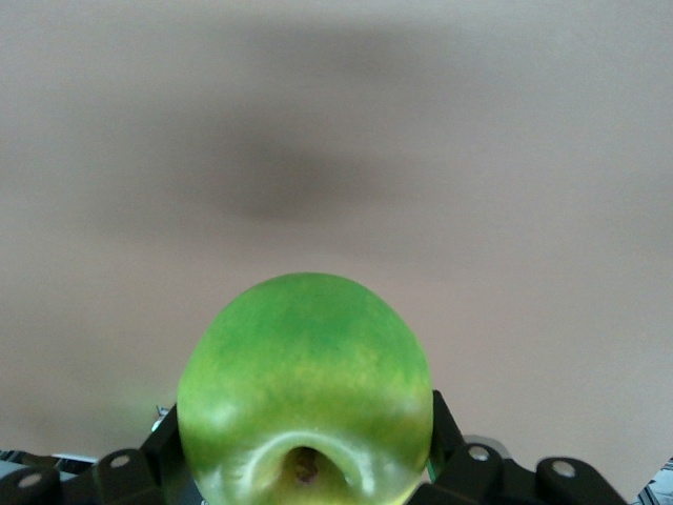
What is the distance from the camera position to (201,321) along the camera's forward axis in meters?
0.54

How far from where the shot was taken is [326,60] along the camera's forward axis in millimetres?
350

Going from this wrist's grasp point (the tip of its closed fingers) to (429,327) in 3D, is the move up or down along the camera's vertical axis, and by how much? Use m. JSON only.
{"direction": "down", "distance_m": 0.030}

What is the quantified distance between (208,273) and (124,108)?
0.20 meters

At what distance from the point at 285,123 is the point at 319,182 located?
0.215ft

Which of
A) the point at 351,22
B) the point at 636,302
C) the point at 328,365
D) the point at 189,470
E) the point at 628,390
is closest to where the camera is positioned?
the point at 328,365

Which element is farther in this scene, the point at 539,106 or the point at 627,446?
the point at 627,446

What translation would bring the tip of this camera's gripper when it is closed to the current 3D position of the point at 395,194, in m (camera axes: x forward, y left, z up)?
(0.244, -0.068, 0.120)

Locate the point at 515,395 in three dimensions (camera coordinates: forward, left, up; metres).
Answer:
(0.540, -0.236, -0.188)

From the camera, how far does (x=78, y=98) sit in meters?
0.40

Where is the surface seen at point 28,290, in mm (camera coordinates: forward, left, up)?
(555, 427, -51)

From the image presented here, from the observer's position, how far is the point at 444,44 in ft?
1.09

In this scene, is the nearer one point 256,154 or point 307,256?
point 256,154

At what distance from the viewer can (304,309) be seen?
11.5 centimetres

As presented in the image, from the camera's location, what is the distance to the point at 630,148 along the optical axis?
1.164 ft

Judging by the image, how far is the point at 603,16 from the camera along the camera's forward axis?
1.006 ft

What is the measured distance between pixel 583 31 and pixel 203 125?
1.102ft

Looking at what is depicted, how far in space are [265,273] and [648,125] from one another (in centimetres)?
40.0

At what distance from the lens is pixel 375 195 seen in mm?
411

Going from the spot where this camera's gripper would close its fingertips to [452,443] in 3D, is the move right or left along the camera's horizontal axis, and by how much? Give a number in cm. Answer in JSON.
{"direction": "right", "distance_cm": 4.3}

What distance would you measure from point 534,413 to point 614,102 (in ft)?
1.34

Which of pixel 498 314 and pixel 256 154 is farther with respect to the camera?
pixel 498 314

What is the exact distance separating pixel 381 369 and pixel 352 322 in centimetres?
1.5

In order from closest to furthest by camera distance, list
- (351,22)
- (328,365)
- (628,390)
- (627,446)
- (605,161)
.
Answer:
(328,365) < (351,22) < (605,161) < (628,390) < (627,446)

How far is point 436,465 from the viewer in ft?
0.40

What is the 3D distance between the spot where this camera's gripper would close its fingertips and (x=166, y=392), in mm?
567

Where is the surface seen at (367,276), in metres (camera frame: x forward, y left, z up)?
(0.466, -0.032, -0.025)
